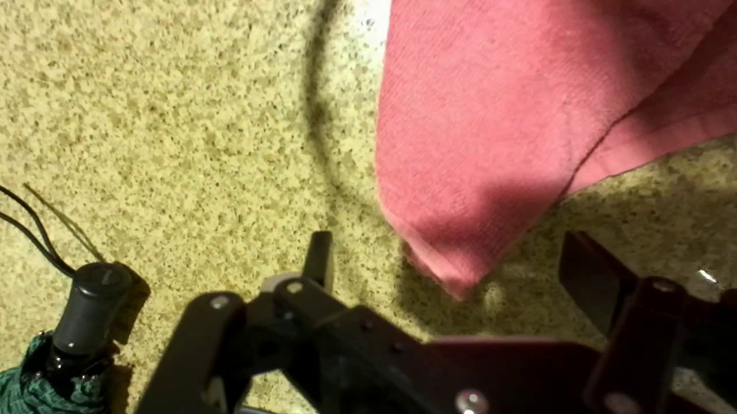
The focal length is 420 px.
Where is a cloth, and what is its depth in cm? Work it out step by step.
Pixel: (478, 126)
Edge pixels: (376, 149), (677, 149)
Apparent span = 677 - 376 = 301 px
Actual span ~ 14.5 cm
Distance = focal length * actual span / apparent span = 420 * 14.5 / 301 = 20.2 cm
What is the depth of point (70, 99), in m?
0.285
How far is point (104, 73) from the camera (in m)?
0.273
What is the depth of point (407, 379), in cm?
7.5
